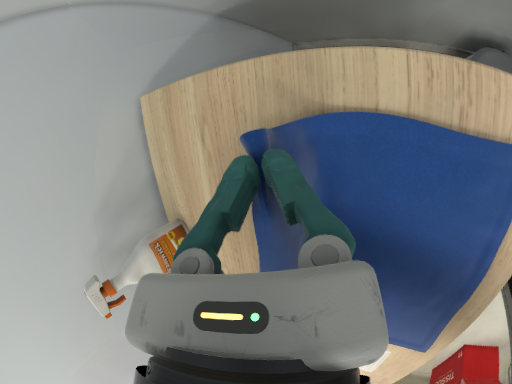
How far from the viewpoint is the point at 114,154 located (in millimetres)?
364

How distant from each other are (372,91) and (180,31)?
1.696 ft

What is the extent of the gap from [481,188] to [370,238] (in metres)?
0.127

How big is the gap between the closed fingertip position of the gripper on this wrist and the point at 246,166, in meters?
0.016

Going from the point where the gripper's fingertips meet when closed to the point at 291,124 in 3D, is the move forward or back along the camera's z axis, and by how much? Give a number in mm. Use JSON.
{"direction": "forward", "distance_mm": 37}

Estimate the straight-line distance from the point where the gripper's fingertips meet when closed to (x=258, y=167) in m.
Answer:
0.005

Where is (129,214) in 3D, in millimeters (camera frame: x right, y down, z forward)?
(-298, 53, 420)

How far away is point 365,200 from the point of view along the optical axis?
179mm

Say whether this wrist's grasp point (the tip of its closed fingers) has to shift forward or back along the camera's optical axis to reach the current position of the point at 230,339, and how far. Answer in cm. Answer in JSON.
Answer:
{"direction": "back", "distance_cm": 8.4}

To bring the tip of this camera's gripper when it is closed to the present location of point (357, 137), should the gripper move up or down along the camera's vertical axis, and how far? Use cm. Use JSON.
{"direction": "up", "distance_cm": 3.3}

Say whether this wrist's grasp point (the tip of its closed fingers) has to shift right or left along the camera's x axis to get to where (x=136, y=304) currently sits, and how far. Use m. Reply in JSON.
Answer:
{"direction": "left", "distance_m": 0.040}

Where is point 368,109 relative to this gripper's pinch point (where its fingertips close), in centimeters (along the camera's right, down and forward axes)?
(9.3, -5.6, 2.6)

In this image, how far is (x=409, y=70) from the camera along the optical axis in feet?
0.367

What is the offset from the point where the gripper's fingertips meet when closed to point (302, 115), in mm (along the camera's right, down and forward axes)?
(42, -60, 66)

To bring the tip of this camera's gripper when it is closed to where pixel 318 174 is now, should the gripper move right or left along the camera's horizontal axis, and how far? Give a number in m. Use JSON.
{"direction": "right", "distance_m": 0.056}

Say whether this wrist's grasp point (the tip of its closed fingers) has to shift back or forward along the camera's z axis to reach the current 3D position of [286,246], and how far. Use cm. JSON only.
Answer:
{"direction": "forward", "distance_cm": 2.8}

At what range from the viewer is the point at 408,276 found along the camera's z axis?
0.566 ft

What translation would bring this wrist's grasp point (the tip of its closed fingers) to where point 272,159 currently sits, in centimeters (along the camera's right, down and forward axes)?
(0.5, -0.2, -1.8)

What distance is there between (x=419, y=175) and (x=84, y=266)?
591 millimetres

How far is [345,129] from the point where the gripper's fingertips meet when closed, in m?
0.095
